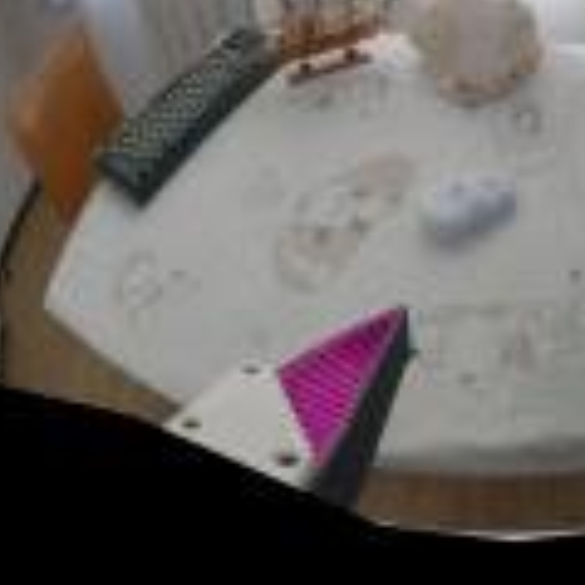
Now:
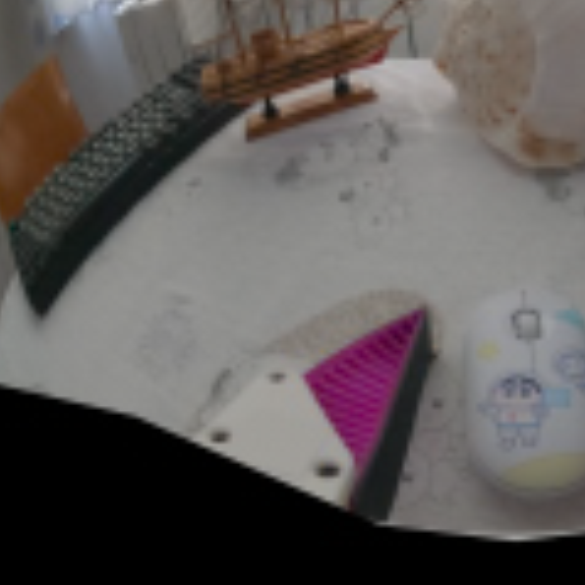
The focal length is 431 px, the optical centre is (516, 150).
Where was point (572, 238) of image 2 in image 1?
[478, 133]
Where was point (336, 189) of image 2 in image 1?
[355, 110]
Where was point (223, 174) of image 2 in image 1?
[279, 104]
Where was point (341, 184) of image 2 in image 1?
[357, 107]
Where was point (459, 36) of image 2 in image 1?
[424, 27]
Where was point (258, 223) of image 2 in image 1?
[311, 129]
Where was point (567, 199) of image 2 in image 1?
[478, 115]
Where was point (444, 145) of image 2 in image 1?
[414, 87]
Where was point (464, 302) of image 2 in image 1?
[424, 159]
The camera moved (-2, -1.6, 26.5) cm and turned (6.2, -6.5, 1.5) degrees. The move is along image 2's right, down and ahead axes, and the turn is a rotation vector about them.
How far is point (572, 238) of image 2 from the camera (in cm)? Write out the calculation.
Same point in image 1: (478, 133)
Lens distortion: small
Corrected for the turn = (478, 133) rotated by (-6.2, 6.5, -1.5) degrees = (527, 180)
Parallax in y = 180 - 238 = -58 px
Pixels from centre = 180 - 150 = 30 px
Depth = (focal length · move down - pixels from centre · move ahead) / parallax = (431 · (-1.6) - 30 · 26.5) / (-58) = (-689.6 - 795) / (-58) = -1484.6 / (-58) = 25.6 cm
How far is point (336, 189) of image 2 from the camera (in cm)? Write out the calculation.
Same point in image 1: (355, 110)
Lens distortion: too large to triangulate
Estimated depth ≈ 28.9 cm
